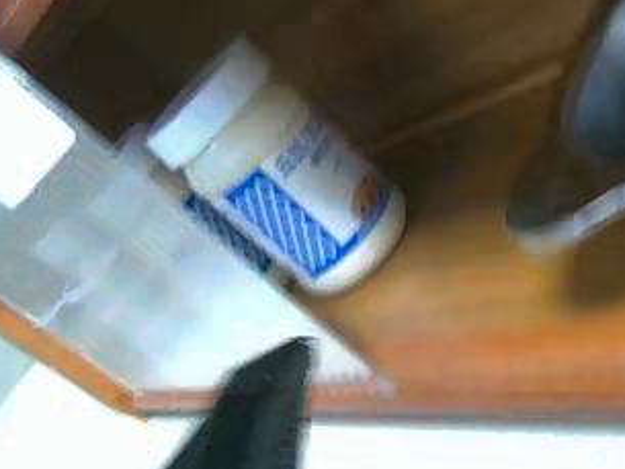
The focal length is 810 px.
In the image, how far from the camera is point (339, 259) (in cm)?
35.0

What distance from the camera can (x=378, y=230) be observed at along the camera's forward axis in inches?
13.88

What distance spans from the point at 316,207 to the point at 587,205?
0.597 ft

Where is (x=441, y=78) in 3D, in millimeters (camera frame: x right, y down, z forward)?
(59, -71, 371)

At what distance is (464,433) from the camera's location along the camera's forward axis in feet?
0.69

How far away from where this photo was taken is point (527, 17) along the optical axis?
316mm

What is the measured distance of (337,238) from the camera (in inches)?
13.68

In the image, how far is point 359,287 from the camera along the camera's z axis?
0.35 metres

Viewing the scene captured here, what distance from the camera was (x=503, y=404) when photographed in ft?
0.68

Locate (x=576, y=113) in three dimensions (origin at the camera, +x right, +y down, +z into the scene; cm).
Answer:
(6.9, -3.2, 20.8)

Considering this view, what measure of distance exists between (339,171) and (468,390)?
0.15 metres

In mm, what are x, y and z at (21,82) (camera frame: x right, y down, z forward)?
(-71, -37, 217)

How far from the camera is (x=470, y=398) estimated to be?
0.714 feet

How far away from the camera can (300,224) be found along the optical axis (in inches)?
13.56
